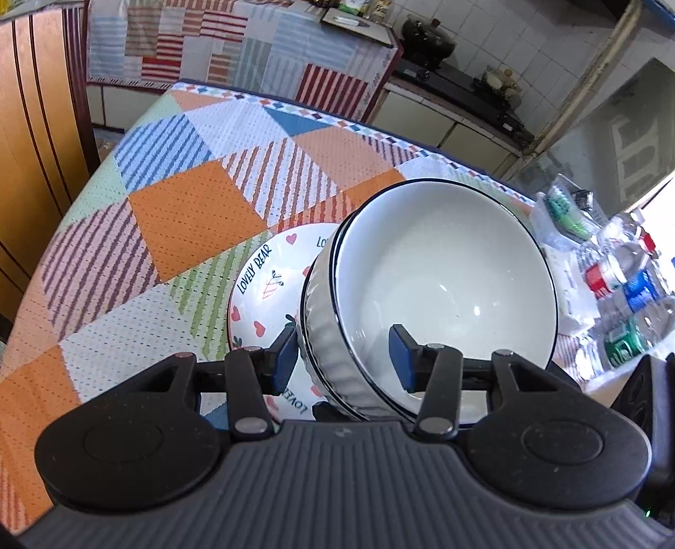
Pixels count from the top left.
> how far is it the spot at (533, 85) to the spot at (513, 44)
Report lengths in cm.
I get 24.7 cm.
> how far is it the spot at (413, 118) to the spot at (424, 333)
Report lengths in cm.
I get 123.8 cm.
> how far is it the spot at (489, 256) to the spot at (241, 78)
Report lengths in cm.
I get 124.1 cm.
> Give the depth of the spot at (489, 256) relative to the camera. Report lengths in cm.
15.6 cm from the camera.
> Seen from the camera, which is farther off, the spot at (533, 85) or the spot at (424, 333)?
The spot at (533, 85) is more distant.
